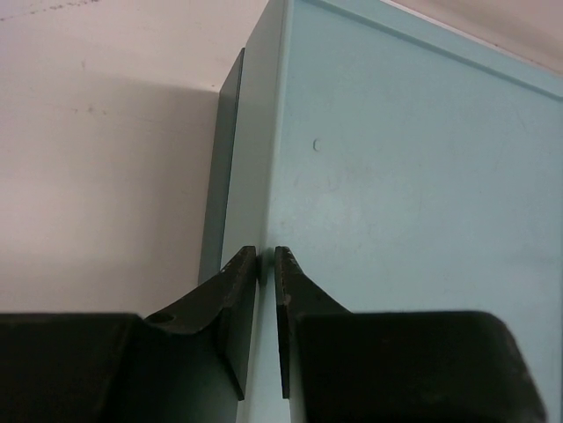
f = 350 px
Estimate depth: the surface at <442, 278>.
[1] 3.3 inches
[2] 5.0 inches
[3] 7.5 inches
3
Estimate depth: the surface at <219, 105>.
[1] 25.3 inches
[2] 12.0 inches
2
Estimate depth: the surface at <3, 178>.
[1] 2.5 inches
[2] 1.2 inches
[3] 9.8 inches
[4] 4.9 inches
3
Estimate depth: the surface at <427, 242>.
[1] 7.4 inches
[2] 16.0 inches
1
Estimate depth: the surface at <324, 63>.
[1] 12.1 inches
[2] 22.1 inches
[3] 6.6 inches
3
Estimate depth: the surface at <433, 118>.
[1] 7.5 inches
[2] 10.9 inches
1
